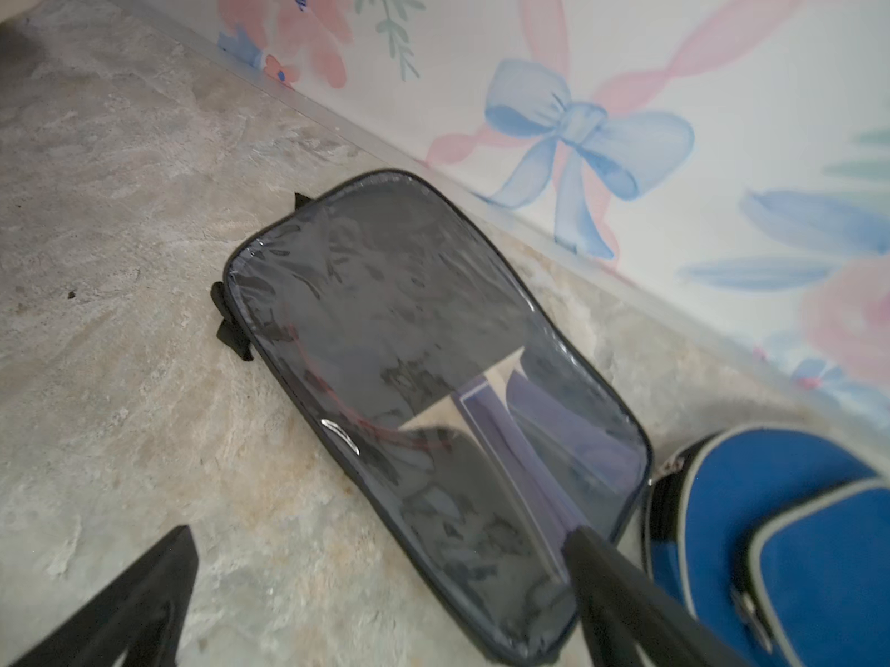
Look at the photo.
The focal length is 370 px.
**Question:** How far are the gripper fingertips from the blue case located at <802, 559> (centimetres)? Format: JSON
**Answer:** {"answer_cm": 25.1}

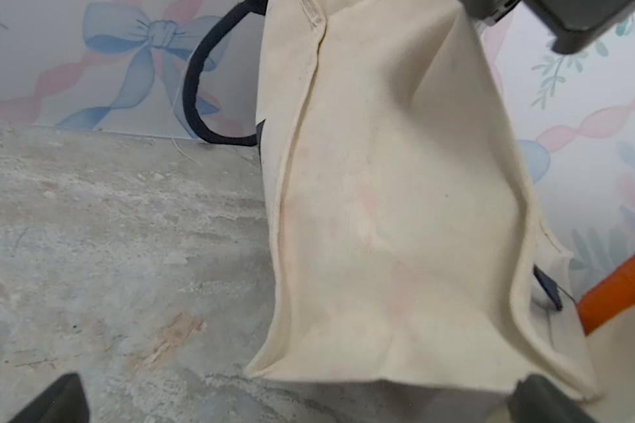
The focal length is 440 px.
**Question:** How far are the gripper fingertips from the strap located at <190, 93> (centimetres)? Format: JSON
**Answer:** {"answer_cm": 36.0}

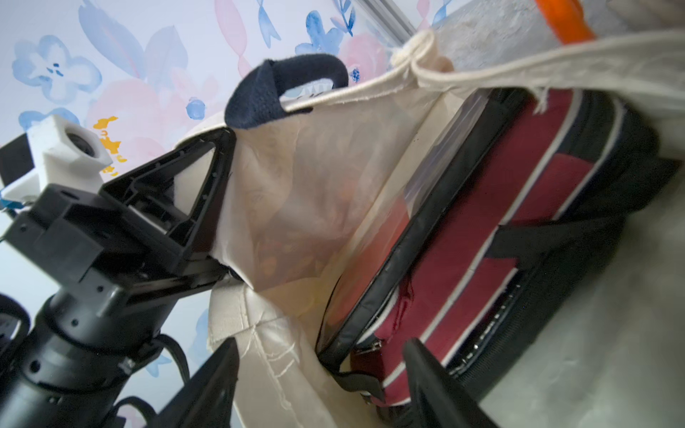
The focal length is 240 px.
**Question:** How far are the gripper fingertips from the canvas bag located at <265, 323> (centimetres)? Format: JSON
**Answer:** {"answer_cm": 9.6}

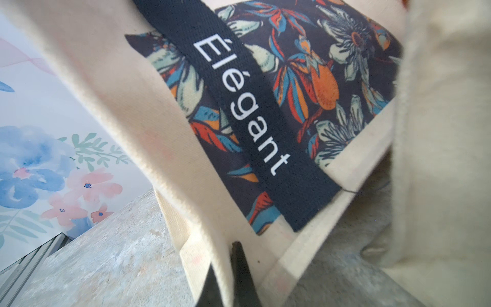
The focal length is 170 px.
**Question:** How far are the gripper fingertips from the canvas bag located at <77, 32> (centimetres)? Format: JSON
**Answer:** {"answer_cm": 12.2}

